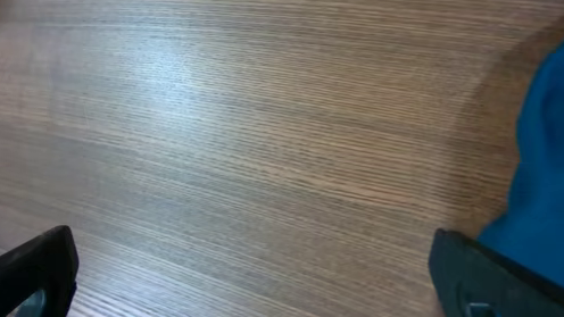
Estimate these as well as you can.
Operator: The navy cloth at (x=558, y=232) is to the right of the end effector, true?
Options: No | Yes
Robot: Yes
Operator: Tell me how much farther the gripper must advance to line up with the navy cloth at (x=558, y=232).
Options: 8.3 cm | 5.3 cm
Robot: 8.3 cm
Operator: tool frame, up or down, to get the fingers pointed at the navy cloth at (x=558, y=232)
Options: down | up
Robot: down
